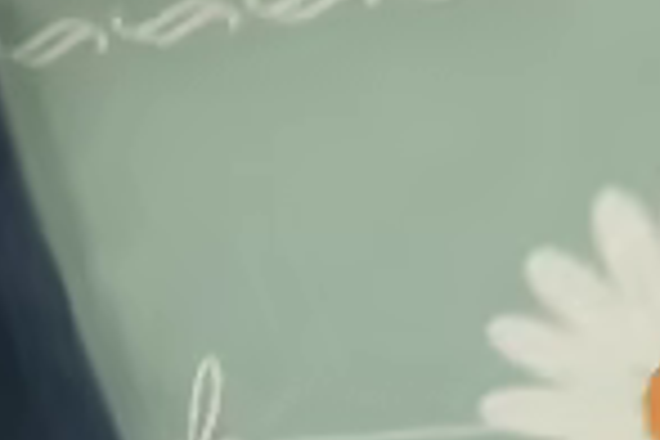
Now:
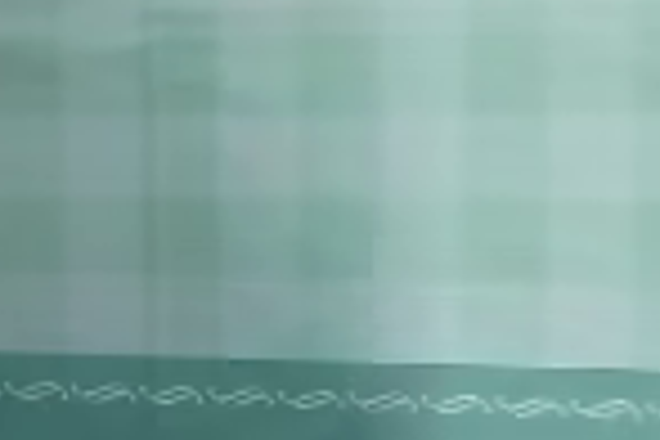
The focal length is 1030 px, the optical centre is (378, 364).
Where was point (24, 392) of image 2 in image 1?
out of view
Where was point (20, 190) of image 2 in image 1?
out of view
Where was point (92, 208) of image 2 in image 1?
out of view
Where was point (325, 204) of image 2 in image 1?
out of view
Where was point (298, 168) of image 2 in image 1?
out of view
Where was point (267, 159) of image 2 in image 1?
out of view
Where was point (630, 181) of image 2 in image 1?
out of view
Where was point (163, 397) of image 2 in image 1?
out of view
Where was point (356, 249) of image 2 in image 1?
out of view
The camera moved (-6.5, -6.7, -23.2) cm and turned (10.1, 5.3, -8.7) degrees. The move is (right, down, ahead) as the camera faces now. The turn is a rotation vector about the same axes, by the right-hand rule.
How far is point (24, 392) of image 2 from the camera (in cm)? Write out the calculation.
Same point in image 1: out of view, so can't triangulate
Estimated depth ≈ 52.0 cm
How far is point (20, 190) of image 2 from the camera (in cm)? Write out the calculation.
Same point in image 1: out of view, so can't triangulate
Estimated depth ≈ 51.5 cm
